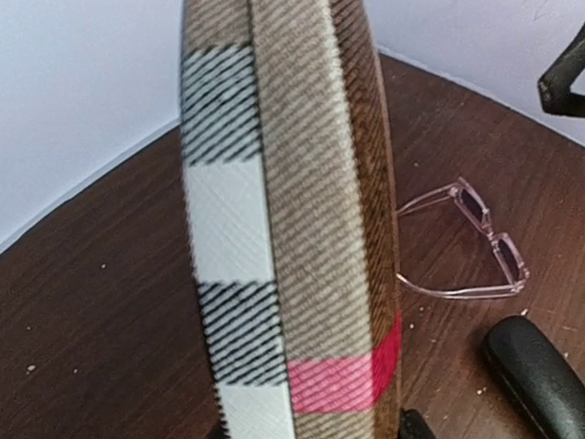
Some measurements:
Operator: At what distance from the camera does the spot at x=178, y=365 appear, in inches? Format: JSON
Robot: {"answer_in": 13.6}
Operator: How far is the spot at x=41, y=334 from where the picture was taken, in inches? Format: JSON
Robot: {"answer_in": 14.3}
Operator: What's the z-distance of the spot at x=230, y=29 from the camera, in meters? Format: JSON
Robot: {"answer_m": 0.047}
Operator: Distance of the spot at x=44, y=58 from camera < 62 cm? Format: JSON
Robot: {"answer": true}
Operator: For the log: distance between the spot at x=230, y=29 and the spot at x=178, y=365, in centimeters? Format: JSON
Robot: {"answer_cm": 35.0}
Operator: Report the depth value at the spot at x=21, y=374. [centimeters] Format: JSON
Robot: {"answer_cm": 33.2}
